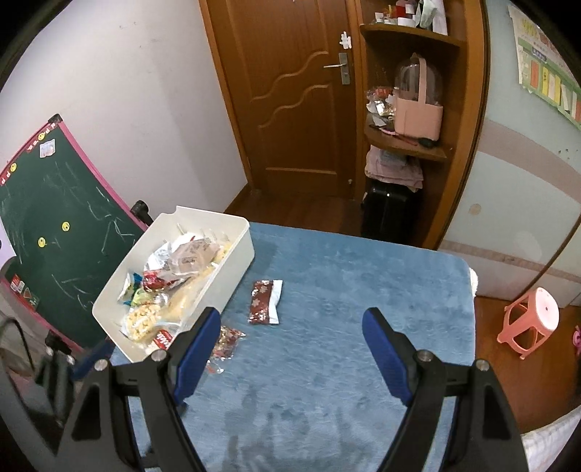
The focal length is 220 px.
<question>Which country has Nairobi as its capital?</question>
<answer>Kenya</answer>
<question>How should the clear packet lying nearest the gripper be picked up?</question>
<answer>Pinch it gently to avoid crushing it.</answer>
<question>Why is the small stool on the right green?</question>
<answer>It isn't green; it's pink.</answer>
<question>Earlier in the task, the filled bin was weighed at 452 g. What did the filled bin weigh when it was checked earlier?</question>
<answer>The filled bin weighed 452 g.</answer>
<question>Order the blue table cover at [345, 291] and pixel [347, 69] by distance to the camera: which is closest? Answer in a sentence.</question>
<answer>Comparing the blue table cover at [345, 291] and pixel [347, 69], the smaller distance from the camera belongs to the blue table cover at [345, 291].</answer>
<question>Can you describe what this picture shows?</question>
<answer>A robot gripper hovers over a covered table with two small packets and a white bin of assorted packages, in a room with a wooden door, shelves and a chalkboard.</answer>
